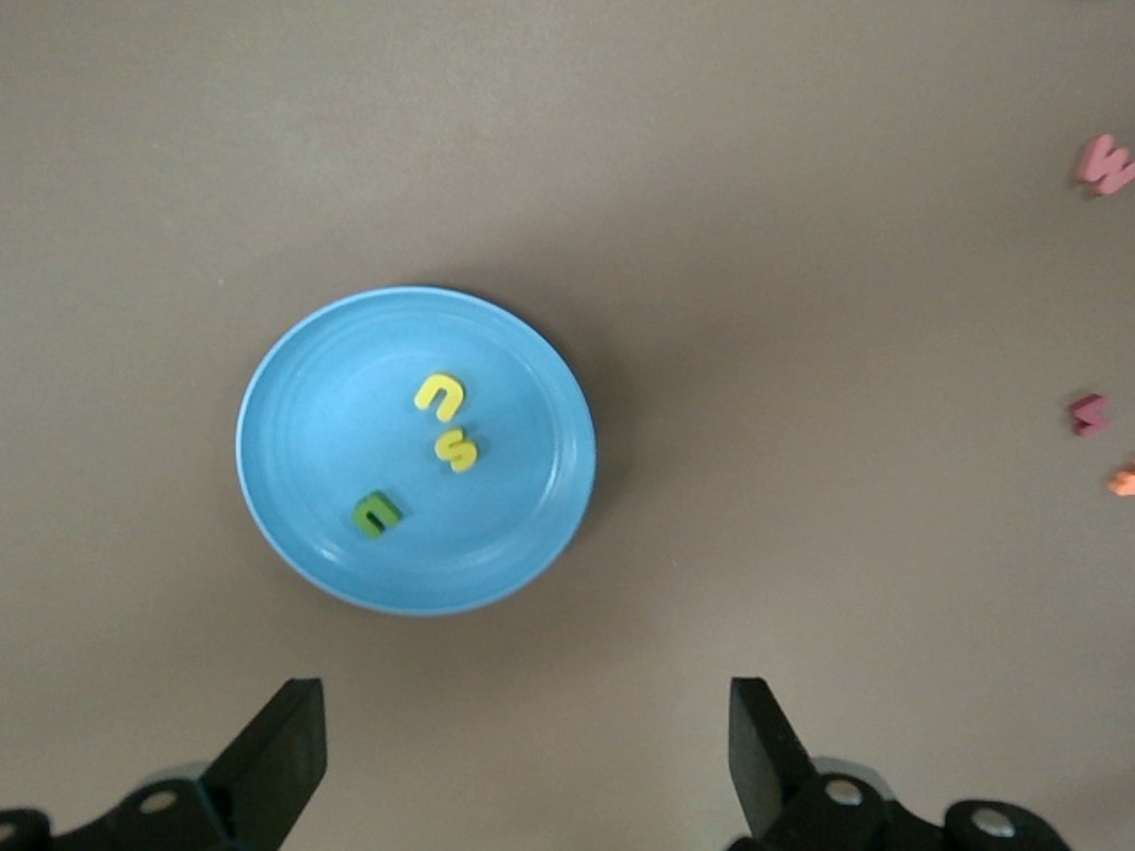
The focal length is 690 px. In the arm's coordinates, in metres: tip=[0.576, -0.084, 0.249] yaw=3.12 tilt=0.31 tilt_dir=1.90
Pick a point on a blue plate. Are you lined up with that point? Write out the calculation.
Blue plate: at (332, 429)
Spot straight below the gripper: (506, 383)
Gap right in the picture ≈ -0.102 m
Gap up in the picture ≈ -0.022 m
Picture right, in the arm's axes = (cos(yaw), sin(yaw)) = (cos(3.12), sin(3.12)) = (-1.000, 0.022)
Picture up, in the arm's axes = (-sin(yaw), cos(yaw)) = (-0.022, -1.000)
Move = gap right × picture right + gap up × picture up = -0.102 × (-1.000, 0.022) + (-0.022) × (-0.022, -1.000) = (0.102, 0.020) m
Target = tip + move = (0.576, -0.084) + (0.102, 0.020) = (0.678, -0.064) m
Length of the move = √(0.102² + 0.020²) = 0.104 m
Lined up (within 0.02 m)? 0.104 ≥ 0.02, so no
